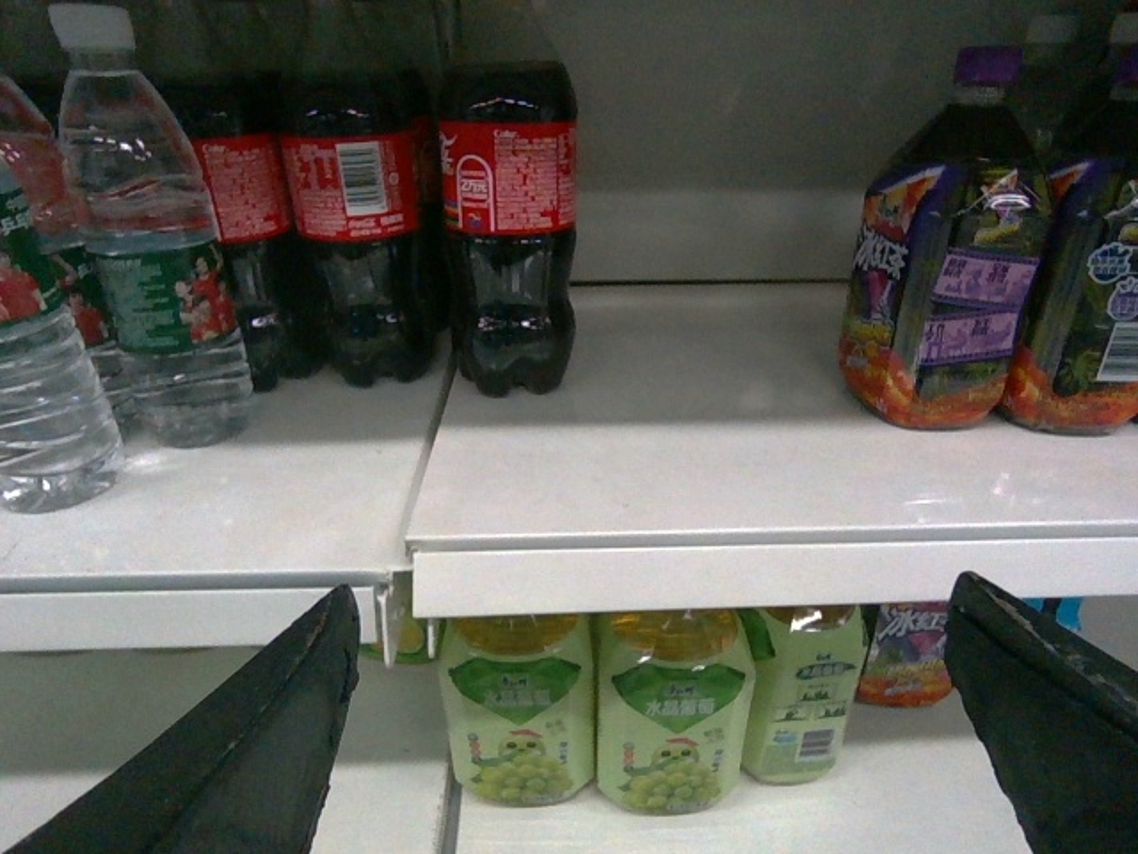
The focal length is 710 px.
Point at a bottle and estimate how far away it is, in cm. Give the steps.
Pixel: (957, 209)
Edges: (903, 426), (997, 48)
Apparent size = sqrt((997 - 903)^2 + (426 - 48)^2) = 390 px
Real size ≈ 19.5 cm
Distance = focal length * real size / apparent size = 710 * 19.5 / 390 = 35.5 cm
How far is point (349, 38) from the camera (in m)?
0.395
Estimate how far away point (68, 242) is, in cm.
36.1
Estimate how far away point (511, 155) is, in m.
0.374
